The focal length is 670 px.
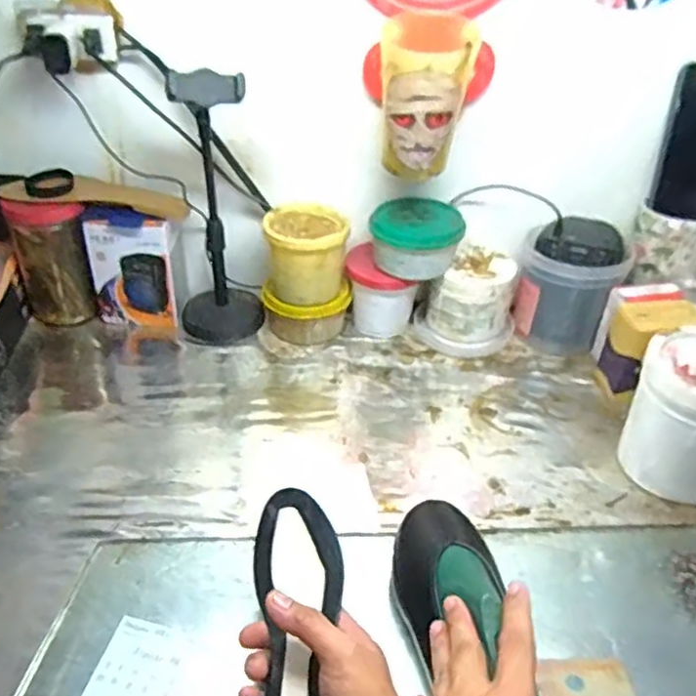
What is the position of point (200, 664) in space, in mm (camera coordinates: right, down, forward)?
(-119, 256, 511)

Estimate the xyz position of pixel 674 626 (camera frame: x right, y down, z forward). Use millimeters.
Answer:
(270, 232, 565)

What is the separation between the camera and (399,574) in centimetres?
56.9

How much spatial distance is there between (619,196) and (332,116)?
519mm

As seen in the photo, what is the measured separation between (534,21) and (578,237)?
0.24m

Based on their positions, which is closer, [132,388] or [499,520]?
[499,520]

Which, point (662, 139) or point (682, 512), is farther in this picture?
point (662, 139)

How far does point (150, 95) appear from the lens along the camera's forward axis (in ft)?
2.67

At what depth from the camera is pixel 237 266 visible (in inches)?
36.44

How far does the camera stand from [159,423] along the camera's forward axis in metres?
0.75

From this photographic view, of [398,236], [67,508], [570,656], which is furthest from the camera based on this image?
[398,236]

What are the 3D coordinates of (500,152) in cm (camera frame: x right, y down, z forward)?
(18.4, -23.6, 87.3)

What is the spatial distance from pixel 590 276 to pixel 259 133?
63.4cm

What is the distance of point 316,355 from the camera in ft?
2.85

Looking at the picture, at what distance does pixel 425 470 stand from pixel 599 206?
41.9cm

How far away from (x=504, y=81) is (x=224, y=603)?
65.3cm

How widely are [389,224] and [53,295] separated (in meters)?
0.46

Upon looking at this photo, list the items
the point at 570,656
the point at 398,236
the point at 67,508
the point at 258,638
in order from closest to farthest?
1. the point at 258,638
2. the point at 570,656
3. the point at 67,508
4. the point at 398,236

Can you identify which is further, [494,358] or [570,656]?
[494,358]

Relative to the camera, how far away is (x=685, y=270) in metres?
0.83

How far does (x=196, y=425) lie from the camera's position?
29.46 inches

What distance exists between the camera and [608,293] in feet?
2.75

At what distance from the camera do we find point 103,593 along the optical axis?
1.828 ft
